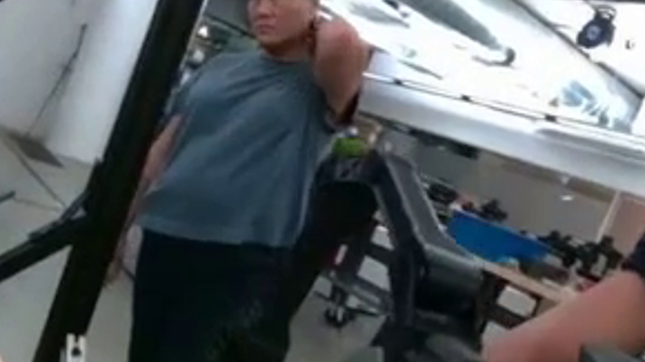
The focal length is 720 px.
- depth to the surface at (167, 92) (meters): 0.787
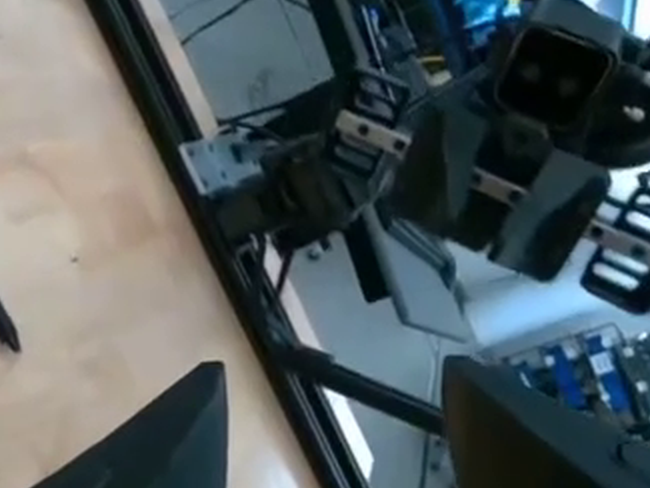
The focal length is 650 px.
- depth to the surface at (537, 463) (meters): 0.076
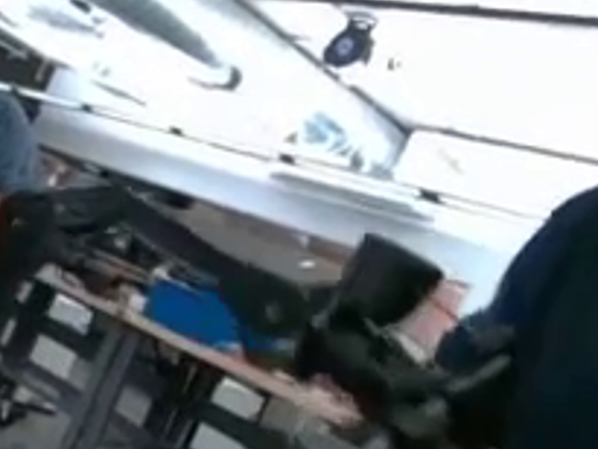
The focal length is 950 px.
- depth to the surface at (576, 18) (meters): 2.930
